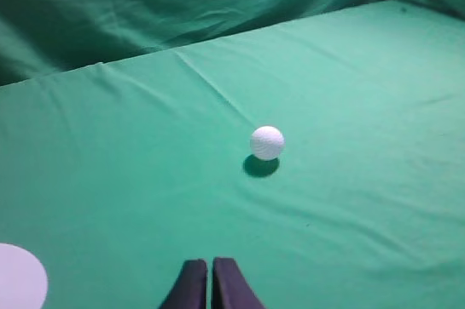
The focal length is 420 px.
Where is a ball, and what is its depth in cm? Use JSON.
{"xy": [267, 143], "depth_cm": 47.7}
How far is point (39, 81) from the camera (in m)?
0.68
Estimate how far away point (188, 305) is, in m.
0.09
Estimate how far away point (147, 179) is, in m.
0.48
